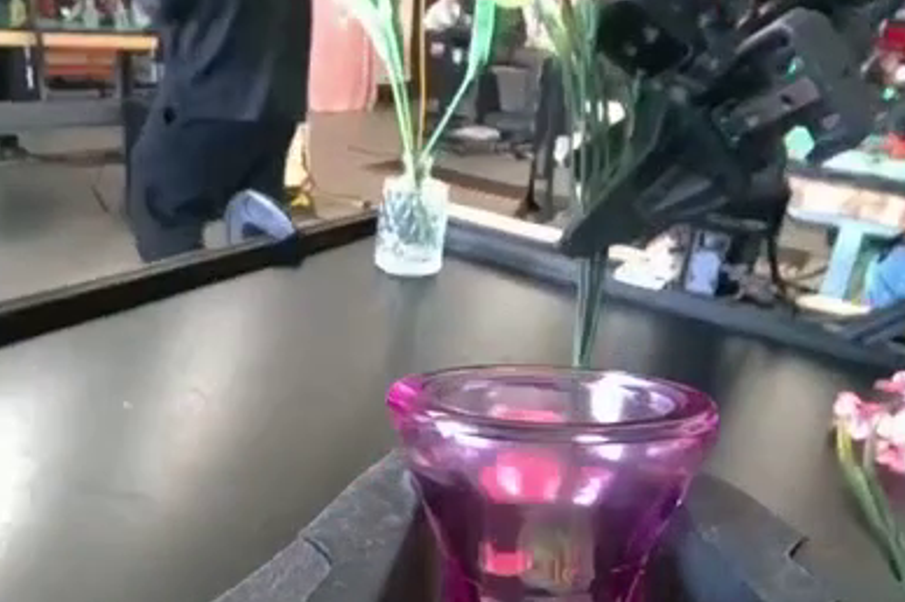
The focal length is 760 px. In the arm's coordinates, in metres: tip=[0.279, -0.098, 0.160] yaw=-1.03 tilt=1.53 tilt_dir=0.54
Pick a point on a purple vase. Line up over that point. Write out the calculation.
Purple vase: pixel (556, 451)
Going straight down, the gripper lands: below the image
Offset right in the image ≈ -0.003 m
Offset up in the image ≈ -0.024 m, after correcting for the viewing angle (in raw pixels, the point is above the landing spot)
Image right, in the arm's axes = (cos(yaw), sin(yaw)) = (cos(-1.03), sin(-1.03)) = (0.515, -0.857)
Image up, in the arm's axes = (-sin(yaw), cos(yaw)) = (0.857, 0.515)
Move = offset right × image right + offset up × image up = -0.003 × (0.515, -0.857) + (-0.024) × (0.857, 0.515) = (-0.022, -0.010) m
Goal = tip + move = (0.279, -0.098) + (-0.022, -0.010) = (0.257, -0.108) m
Length of the move = √((-0.022)² + (-0.010)²) = 0.024 m
Lined up before moving (within 0.02 m)? 0.024 ≥ 0.02, so no
